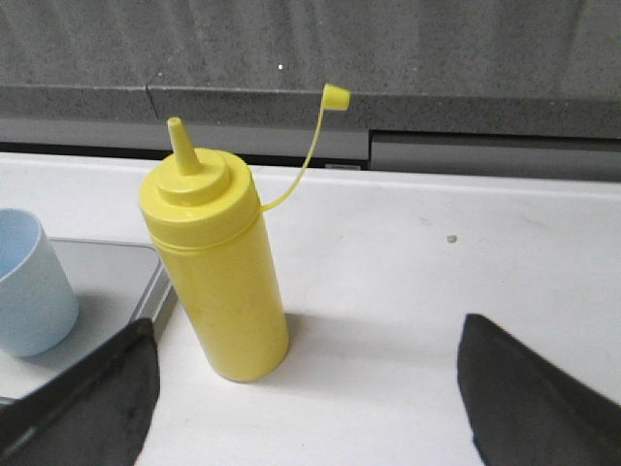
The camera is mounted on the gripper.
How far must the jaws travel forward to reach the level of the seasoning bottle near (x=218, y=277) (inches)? 5.1 in along the approach axis.
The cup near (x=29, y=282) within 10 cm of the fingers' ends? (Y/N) N.
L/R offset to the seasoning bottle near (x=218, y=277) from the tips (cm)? That's 5.1 cm to the left.
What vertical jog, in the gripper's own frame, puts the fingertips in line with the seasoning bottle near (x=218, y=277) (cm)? Shift 4.6 cm down.
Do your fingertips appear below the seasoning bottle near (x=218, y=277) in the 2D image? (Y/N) Y.
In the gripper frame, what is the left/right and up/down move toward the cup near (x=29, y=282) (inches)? Move 6.7 in to the left and 2.5 in down.
